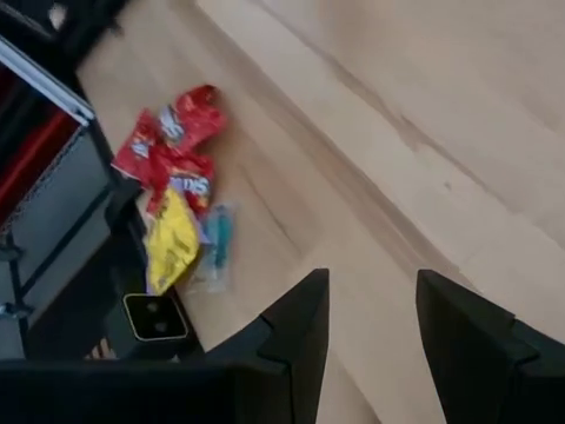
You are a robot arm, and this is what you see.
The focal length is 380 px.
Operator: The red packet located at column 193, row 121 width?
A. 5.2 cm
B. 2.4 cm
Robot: A
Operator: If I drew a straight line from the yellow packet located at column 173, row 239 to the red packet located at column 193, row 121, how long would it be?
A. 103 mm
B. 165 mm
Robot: A
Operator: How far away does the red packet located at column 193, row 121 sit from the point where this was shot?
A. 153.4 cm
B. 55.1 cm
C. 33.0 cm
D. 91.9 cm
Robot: C
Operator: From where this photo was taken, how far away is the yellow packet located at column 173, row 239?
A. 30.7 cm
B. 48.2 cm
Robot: A
